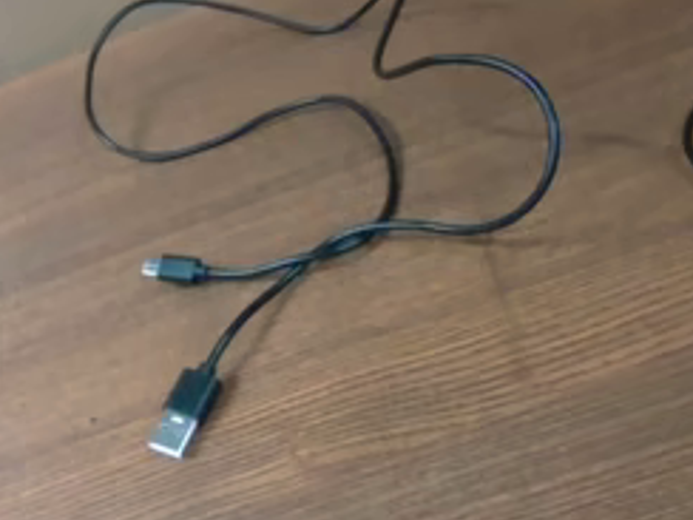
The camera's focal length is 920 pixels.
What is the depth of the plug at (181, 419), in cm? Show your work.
True span ≈ 3.0 cm
Opposite edges: (165, 452), (207, 368)
Span in the image = √((207 - 165)² + (452 - 368)²) = 94 px
Distance = focal length · true span / span in the image = 920 · 3.0 / 94 = 29.4 cm
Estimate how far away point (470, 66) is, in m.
0.406
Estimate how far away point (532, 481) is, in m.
0.244
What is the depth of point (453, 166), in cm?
35.6
